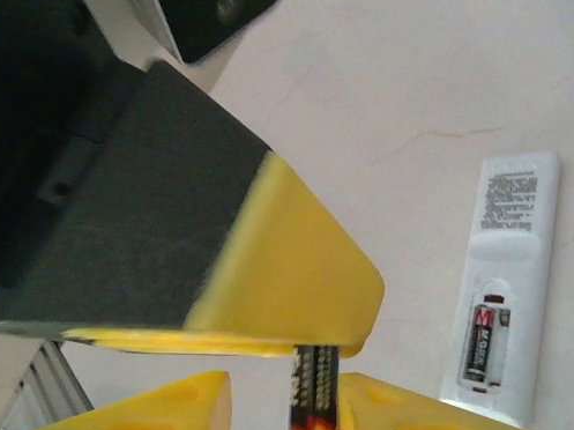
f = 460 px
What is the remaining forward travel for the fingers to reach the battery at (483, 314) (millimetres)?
158

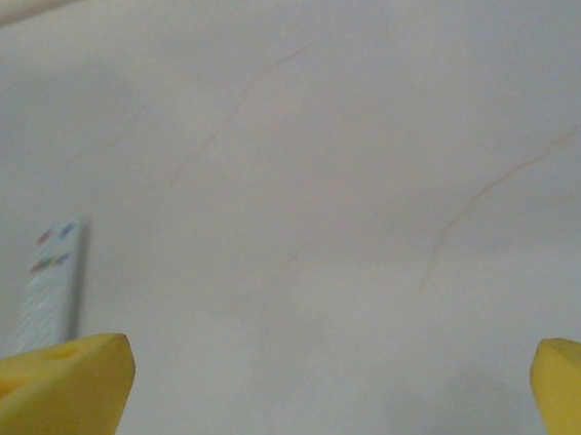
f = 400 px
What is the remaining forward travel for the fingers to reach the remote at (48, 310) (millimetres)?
236

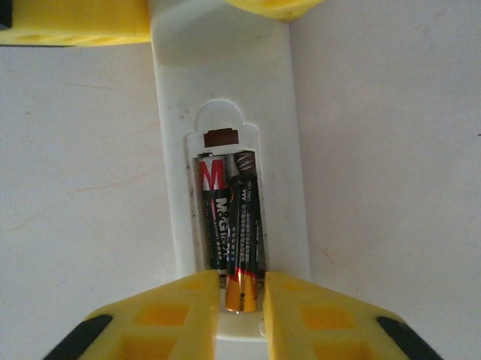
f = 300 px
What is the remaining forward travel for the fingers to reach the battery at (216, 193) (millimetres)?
18

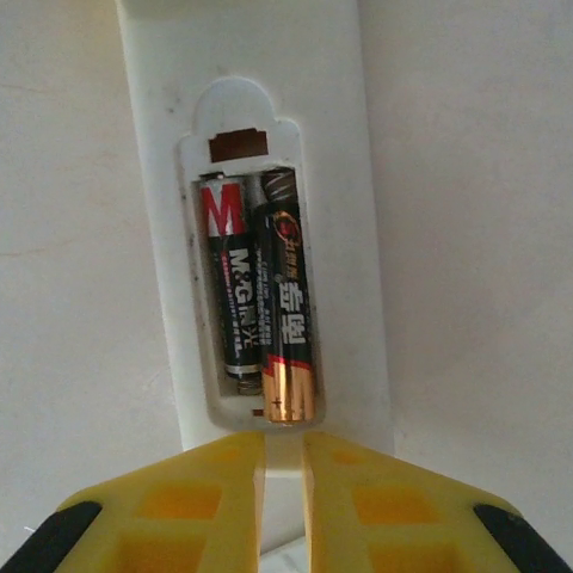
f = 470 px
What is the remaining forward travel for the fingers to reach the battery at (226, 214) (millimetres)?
21

